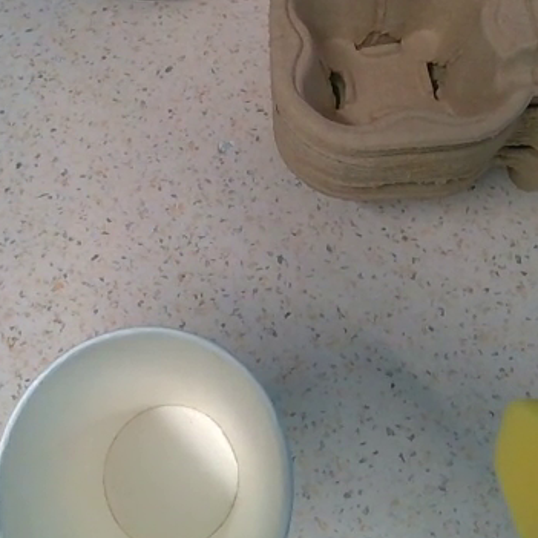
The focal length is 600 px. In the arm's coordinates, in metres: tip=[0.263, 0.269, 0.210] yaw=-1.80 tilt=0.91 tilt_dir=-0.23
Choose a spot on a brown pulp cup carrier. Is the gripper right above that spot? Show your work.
Brown pulp cup carrier: pixel (436, 57)
Spot straight below the gripper: (223, 474)
Error right in the picture ≈ 0.105 m
Error up in the picture ≈ 0.180 m
Picture right, in the arm's axes = (cos(yaw), sin(yaw)) = (cos(-1.80), sin(-1.80)) = (-0.227, -0.974)
Picture up, in the arm's axes = (-sin(yaw), cos(yaw)) = (0.974, -0.227)
Move = error right * picture right + error up * picture up = 0.105 * (-0.227, -0.974) + 0.180 * (0.974, -0.227) = (0.151, -0.143) m
Target = tip + move = (0.263, 0.269) + (0.151, -0.143) = (0.414, 0.126) m
Distance to move = sqrt(0.151^2 + (-0.143)^2) = 0.208 m
Lined up (within 0.02 m)? 0.208 >= 0.02, so no
